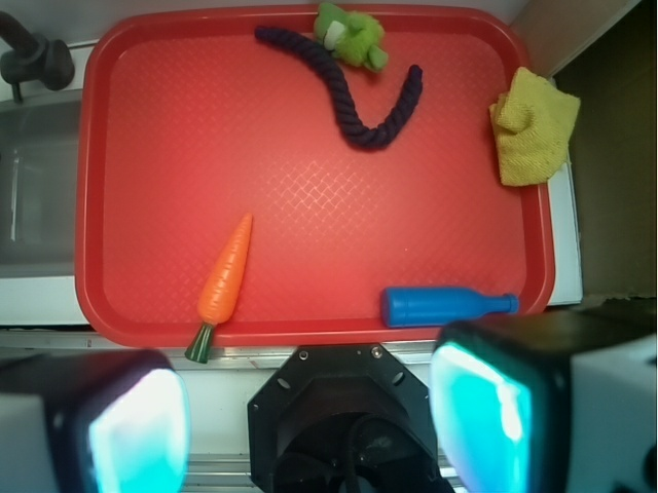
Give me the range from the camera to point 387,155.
29.5 centimetres
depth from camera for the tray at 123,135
29.4 centimetres
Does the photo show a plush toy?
Yep
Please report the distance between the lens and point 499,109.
26.7 centimetres
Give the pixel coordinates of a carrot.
226,274
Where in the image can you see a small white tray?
I can't answer that: there isn't a small white tray in the photo.
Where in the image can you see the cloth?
534,127
